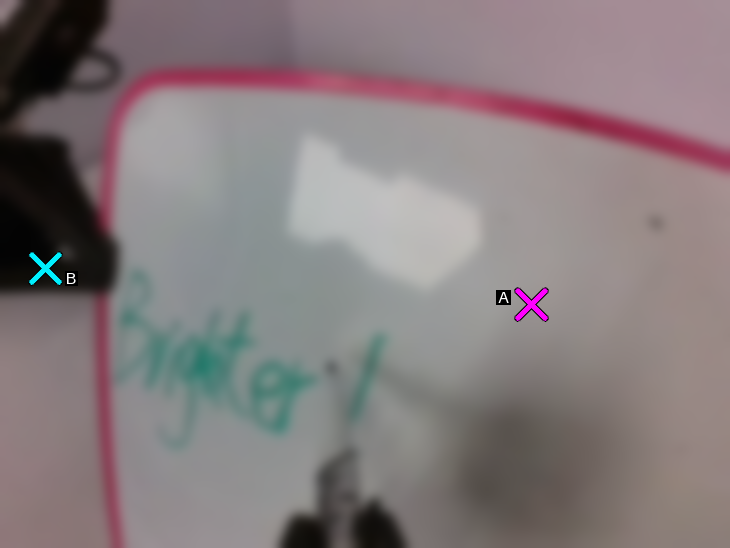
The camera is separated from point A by thirteen centimetres.
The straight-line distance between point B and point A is eighteen centimetres.
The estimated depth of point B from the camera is seventeen centimetres.
